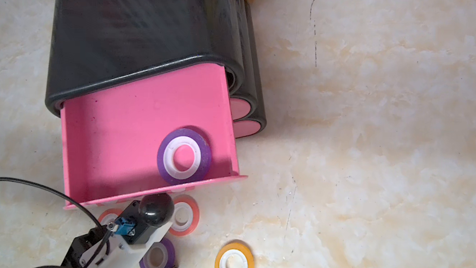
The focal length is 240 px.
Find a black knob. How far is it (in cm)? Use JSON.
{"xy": [156, 207], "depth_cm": 22.0}
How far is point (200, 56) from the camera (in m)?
0.204
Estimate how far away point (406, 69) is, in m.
0.357
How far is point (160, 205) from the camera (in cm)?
22.2
